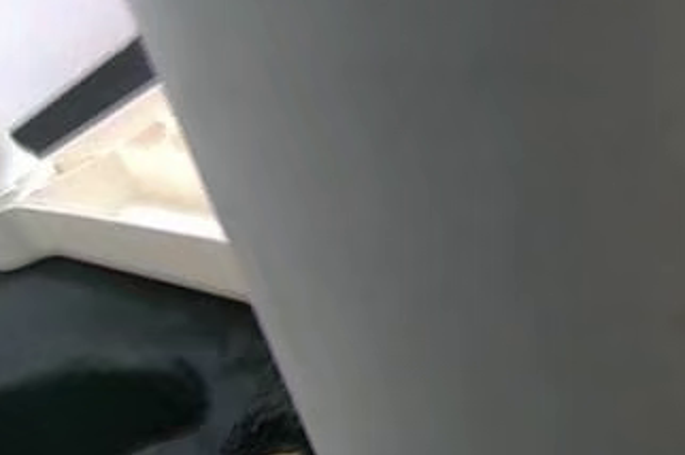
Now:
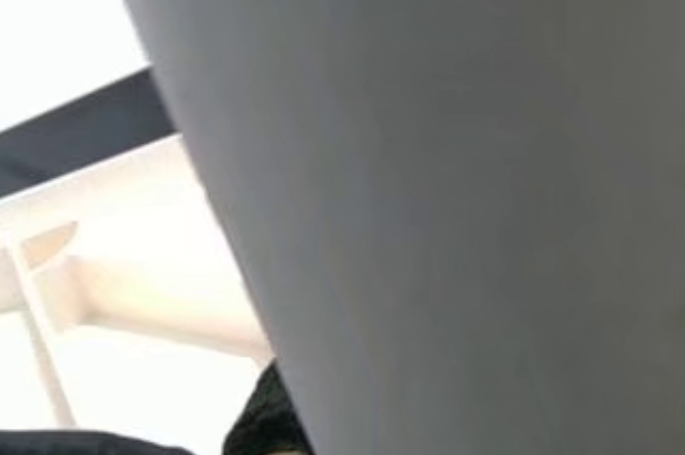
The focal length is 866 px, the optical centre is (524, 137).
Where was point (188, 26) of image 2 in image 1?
on the gripper
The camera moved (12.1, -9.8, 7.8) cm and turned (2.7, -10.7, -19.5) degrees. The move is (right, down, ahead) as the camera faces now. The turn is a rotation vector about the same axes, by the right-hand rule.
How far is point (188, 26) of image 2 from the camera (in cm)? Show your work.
Match in image 1: it moves with the camera, so can't triangulate
Depth by eye ~ 5.3 cm
